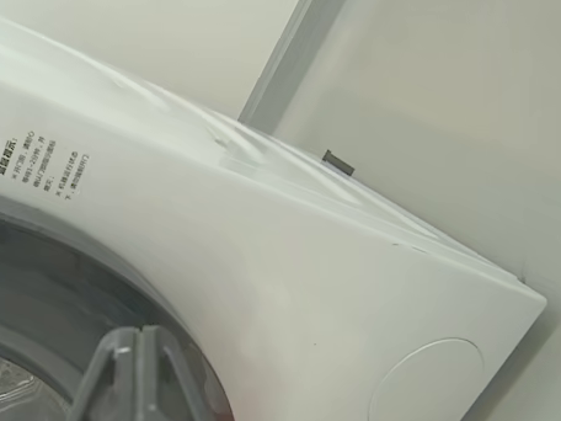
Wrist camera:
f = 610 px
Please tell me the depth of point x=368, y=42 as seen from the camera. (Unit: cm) About 106.5 cm
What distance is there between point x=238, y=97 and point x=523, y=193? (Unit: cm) About 56.1 cm
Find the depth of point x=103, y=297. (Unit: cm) About 35.0 cm
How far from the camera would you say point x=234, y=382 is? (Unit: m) About 0.467 m
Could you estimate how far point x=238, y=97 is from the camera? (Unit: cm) About 110.9 cm
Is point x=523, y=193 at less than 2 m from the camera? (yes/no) Yes
